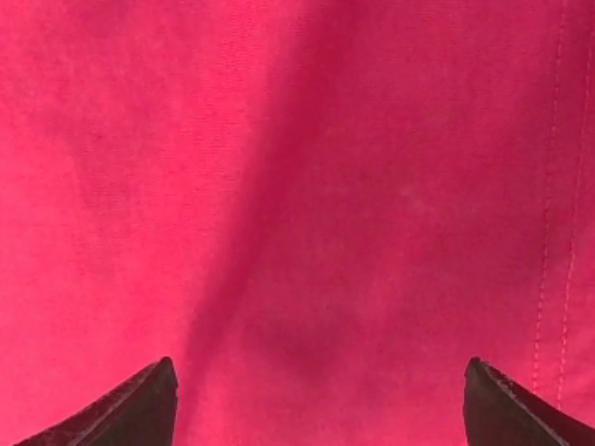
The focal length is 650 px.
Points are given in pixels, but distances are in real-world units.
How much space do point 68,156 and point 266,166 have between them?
46 millimetres

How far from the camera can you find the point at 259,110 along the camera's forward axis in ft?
0.503

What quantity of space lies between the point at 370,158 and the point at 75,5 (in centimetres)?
7.3

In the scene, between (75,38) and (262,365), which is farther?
(262,365)

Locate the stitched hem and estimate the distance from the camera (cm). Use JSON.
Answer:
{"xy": [579, 223], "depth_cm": 16.3}

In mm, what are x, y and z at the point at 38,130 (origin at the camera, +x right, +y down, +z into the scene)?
(-59, -21, 154)

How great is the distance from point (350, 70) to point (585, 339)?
97 millimetres

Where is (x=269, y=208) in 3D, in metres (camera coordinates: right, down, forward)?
(-0.007, -0.003, 0.161)

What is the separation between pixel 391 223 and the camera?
0.162m

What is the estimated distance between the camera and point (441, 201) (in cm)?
16.1

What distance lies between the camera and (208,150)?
15.6 cm

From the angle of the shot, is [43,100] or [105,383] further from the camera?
[105,383]

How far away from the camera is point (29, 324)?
168 millimetres

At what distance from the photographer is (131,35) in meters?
0.148

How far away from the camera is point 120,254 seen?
0.535ft

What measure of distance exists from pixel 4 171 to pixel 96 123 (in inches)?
1.00

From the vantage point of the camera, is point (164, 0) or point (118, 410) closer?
point (118, 410)

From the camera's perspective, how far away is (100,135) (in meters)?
0.155
